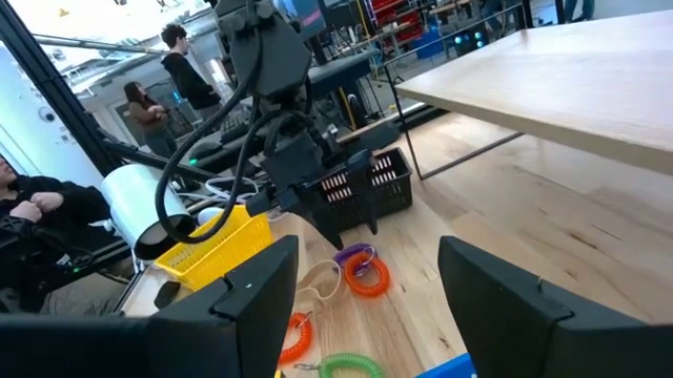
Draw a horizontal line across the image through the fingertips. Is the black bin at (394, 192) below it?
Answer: No.
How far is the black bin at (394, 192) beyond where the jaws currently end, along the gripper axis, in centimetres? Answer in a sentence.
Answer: Counting only the direction the gripper points, the black bin at (394, 192) is ahead of the jaw tips by 33.0 centimetres.
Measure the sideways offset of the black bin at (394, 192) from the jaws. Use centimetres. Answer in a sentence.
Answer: To line the gripper up with the black bin at (394, 192), it needs to move 6.6 centimetres right.
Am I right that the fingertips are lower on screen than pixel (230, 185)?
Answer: Yes.
